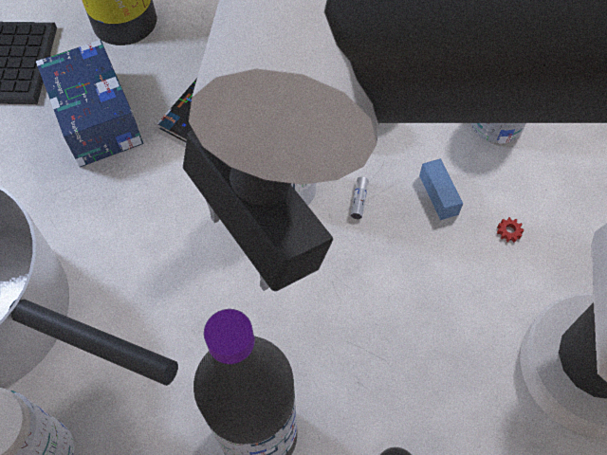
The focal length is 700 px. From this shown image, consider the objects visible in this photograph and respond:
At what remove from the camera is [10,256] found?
2.562ft

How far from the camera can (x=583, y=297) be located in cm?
72.0

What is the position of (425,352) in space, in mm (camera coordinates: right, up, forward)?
(127, -130, 730)

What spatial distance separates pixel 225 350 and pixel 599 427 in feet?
1.385

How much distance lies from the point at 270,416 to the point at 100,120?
1.441 feet

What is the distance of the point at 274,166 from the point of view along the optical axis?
1.408 ft

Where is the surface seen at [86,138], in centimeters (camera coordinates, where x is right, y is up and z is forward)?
(-24.9, 10.2, 80.3)

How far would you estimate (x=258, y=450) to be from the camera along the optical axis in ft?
1.867

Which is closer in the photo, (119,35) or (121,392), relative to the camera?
(121,392)

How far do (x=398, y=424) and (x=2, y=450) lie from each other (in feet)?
1.191

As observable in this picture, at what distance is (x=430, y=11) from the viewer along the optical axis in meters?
0.346

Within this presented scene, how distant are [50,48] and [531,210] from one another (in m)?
0.647

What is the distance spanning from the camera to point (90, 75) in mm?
826

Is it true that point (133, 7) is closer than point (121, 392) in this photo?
No

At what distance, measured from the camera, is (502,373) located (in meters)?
0.719

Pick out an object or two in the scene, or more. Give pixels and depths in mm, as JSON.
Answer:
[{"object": "gear", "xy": [507, 234], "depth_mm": 786}, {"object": "bottle", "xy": [246, 389], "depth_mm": 478}, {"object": "box", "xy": [89, 103], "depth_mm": 806}, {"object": "block", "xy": [440, 189], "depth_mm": 791}]

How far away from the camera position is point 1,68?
892mm
